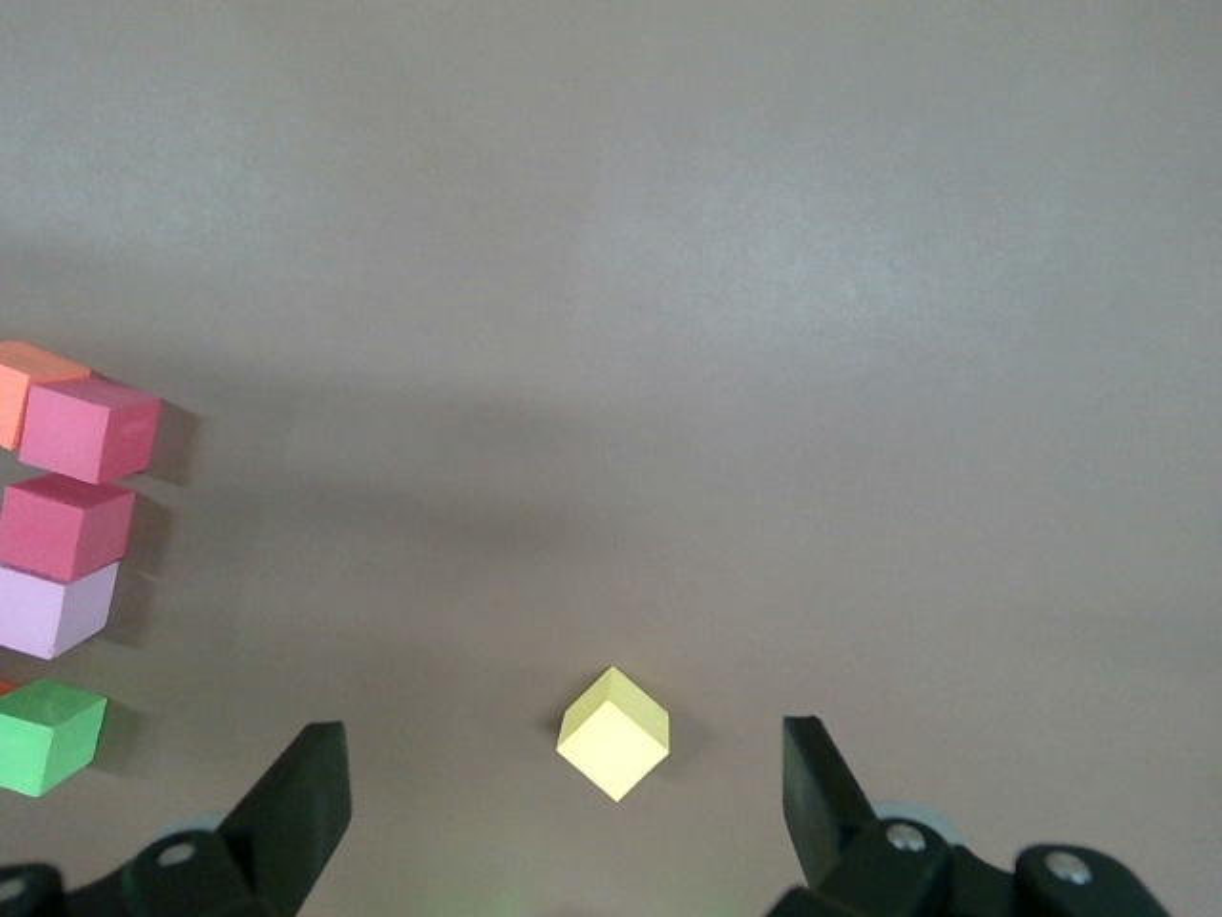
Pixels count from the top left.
**To push the deep pink block at [90, 428] closer to the yellow block at [613, 730], which way in the camera image should the gripper shove it, right or left?**
right

**To swap the orange block at [27, 363] and the yellow block at [613, 730], which way should someone at the camera slide the yellow block at [613, 730], right or left?**
left

**Would a line sliding down from the top of the photo reach the orange block at [27, 363] before the yellow block at [613, 730]?**
yes

